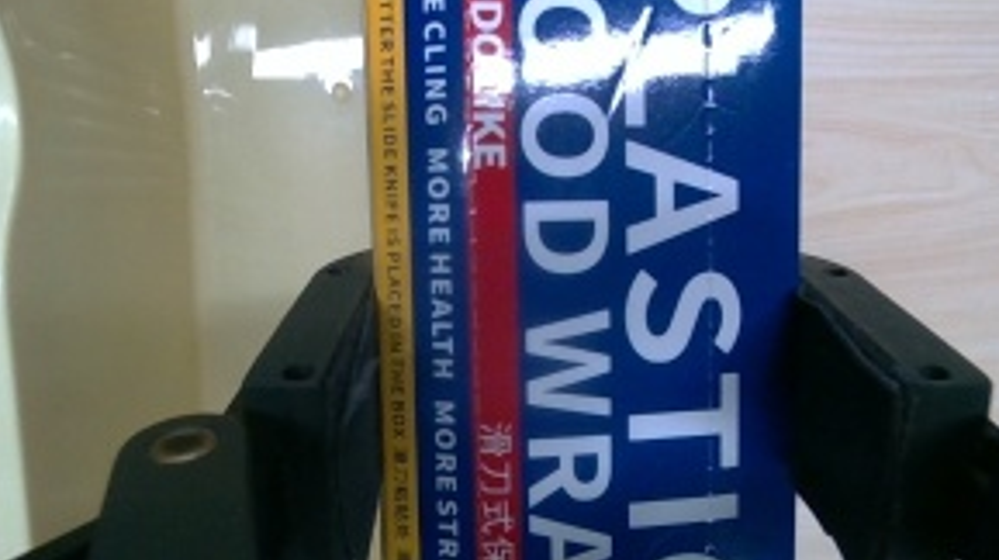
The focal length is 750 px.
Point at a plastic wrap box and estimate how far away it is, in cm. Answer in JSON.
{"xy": [599, 243], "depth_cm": 8.7}
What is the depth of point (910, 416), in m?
0.072
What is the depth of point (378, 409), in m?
0.087
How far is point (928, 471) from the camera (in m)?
0.073
